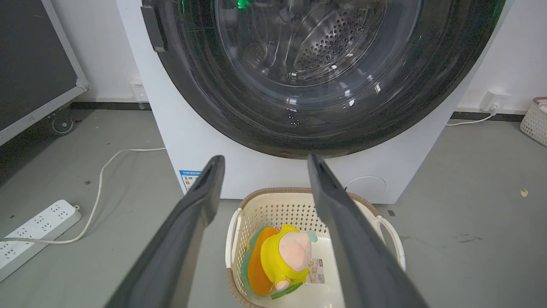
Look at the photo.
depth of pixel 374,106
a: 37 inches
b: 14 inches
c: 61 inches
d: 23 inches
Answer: b
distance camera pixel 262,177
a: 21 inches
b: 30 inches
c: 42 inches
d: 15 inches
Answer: a
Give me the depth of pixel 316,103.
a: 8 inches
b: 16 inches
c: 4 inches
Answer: b
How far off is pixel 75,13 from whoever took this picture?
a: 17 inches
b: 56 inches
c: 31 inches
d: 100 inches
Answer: c
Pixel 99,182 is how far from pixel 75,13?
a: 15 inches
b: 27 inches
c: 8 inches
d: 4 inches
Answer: b
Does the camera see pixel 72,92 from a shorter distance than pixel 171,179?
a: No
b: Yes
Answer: a
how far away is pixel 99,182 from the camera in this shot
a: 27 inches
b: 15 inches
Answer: a
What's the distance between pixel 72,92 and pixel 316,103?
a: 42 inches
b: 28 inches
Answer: a
